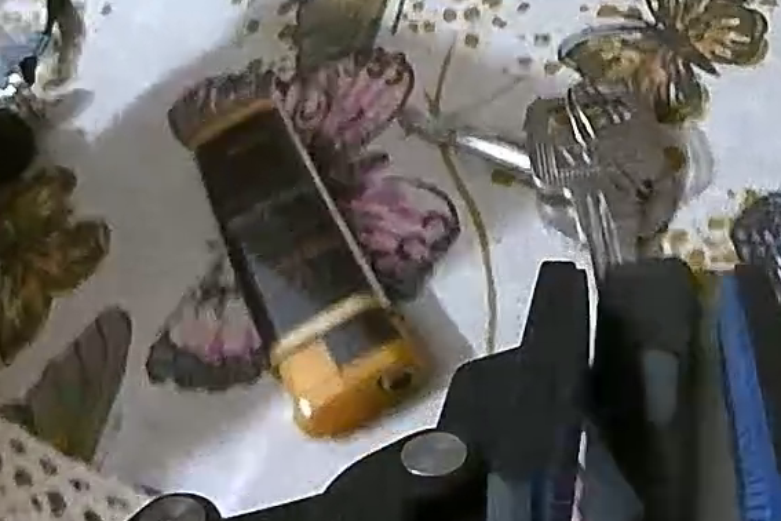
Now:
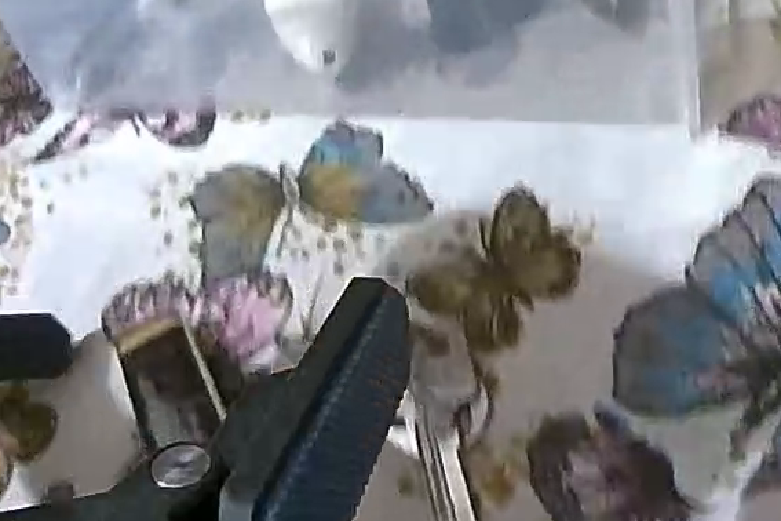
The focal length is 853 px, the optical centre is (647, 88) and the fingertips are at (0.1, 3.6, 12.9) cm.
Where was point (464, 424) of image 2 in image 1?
[647, 203]
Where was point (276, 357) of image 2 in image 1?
[396, 141]
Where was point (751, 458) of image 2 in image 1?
out of view
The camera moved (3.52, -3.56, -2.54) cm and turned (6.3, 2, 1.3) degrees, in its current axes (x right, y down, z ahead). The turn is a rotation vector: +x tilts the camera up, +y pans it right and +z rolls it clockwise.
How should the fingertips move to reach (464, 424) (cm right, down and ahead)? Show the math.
In image 1: (647, 203)
Lens distortion: too large to triangulate
Depth by eye ≈ 17.1 cm
Right of the camera ≈ -4.0 cm
Down from the camera ≈ 7.3 cm
From the fingertips = (right, down, depth) - fingertips = (-4.0, 7.3, 17.1) - (0.1, 3.6, 12.9) = (-4.1, 3.7, 4.2) cm
Would the fingertips close on that exact spot? no
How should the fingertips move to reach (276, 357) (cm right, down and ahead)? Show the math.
In image 1: (396, 141)
Lens distortion: too large to triangulate
Depth by eye ≈ 18.7 cm
Right of the camera ≈ -9.1 cm
Down from the camera ≈ 6.6 cm
From the fingertips = (right, down, depth) - fingertips = (-9.1, 6.6, 18.7) - (0.1, 3.6, 12.9) = (-9.2, 3.0, 5.8) cm
Would the fingertips close on that exact spot? no
